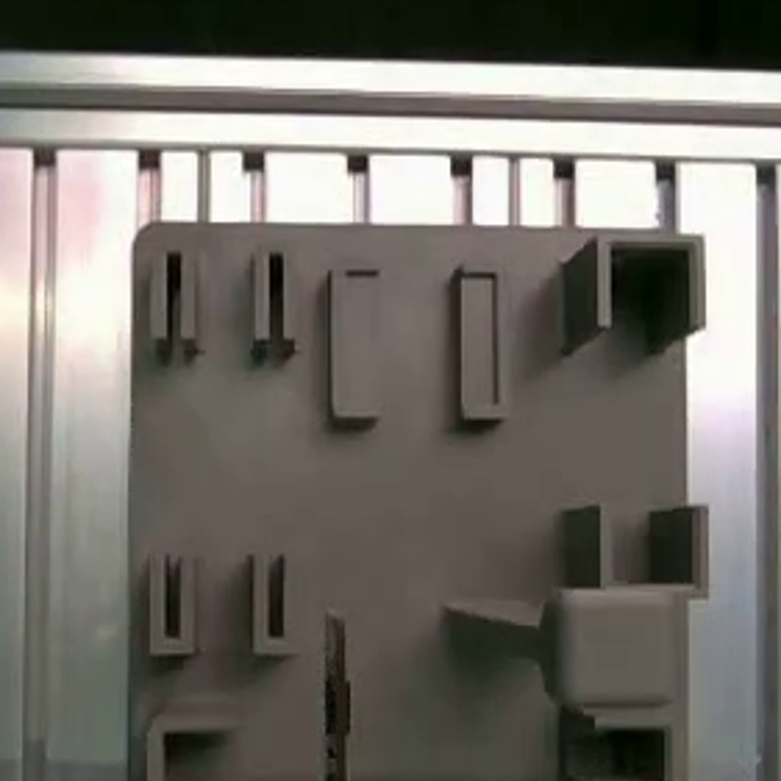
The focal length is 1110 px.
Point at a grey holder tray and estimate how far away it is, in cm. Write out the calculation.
Position in the image: (412, 432)
Endpoints: (132, 516), (701, 516)
Size in pixels = 701 - 132 = 569 px
Physical size ≈ 20.1 cm
Distance = focal length · physical size / size in pixels = 1110 · 20.1 / 569 = 39.2 cm
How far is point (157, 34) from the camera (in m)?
1.216
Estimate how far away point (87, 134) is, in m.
0.414
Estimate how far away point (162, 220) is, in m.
0.409
